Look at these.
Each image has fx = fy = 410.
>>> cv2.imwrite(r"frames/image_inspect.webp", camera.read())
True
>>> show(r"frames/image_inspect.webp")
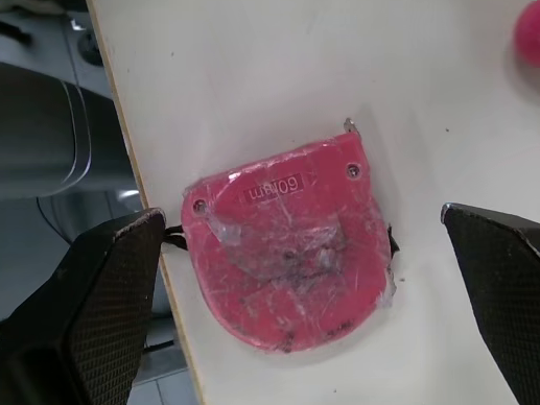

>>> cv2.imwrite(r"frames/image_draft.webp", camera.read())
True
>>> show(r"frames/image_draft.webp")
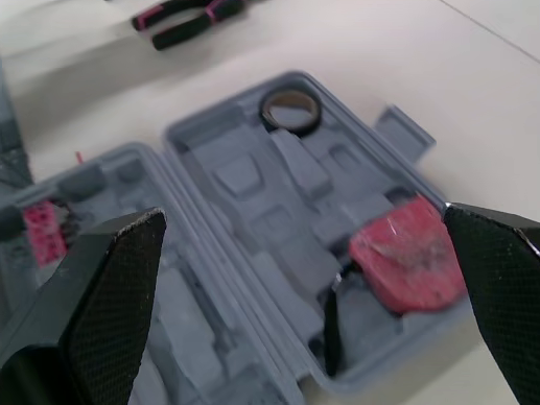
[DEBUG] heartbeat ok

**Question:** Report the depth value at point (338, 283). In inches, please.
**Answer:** It's roughly 8.8 inches from the lens.

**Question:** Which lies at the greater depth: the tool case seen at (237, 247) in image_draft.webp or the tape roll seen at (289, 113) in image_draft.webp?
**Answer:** Farther: the tape roll

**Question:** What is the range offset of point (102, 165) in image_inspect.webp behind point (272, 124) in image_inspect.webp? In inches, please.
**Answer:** Point (102, 165) in image_inspect.webp is farther by 7.9 inches.

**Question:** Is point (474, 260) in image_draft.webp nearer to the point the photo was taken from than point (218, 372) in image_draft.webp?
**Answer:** Yes.

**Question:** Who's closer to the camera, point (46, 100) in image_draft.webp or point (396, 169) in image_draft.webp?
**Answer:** Pretty sure it's point (396, 169) in image_draft.webp.

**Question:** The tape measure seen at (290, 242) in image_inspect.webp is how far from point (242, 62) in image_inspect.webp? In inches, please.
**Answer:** Close to 2.4 inches.

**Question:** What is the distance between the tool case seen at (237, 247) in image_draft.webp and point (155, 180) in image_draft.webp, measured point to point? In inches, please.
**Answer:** Around 2.9 inches.

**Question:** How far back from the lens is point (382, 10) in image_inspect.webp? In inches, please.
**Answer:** Roughly 5.1 inches.

